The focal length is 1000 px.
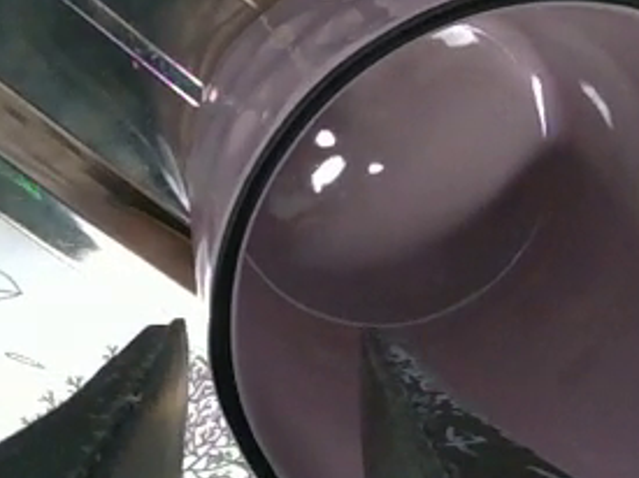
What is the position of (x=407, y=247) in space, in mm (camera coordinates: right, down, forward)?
(18, 2, 207)

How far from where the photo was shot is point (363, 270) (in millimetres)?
208

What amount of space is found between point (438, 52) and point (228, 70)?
40 mm

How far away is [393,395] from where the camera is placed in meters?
0.113

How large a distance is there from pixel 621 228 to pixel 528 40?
0.039 m

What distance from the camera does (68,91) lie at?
0.201 m

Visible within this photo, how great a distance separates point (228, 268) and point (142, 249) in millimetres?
93

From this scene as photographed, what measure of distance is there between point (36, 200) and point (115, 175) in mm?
17

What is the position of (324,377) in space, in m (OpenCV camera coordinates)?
(0.001, 0.025, 0.179)

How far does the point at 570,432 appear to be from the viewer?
167 millimetres

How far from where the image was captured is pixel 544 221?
0.201 metres

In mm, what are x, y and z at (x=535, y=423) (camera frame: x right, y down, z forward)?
(37, 31, 173)

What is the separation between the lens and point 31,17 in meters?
0.195

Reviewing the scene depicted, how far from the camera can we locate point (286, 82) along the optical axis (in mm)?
135

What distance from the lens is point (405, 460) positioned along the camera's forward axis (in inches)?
3.67

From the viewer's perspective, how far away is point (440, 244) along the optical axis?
0.680 ft

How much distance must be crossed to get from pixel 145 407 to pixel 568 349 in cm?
9.7

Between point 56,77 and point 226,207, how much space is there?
3.47 inches
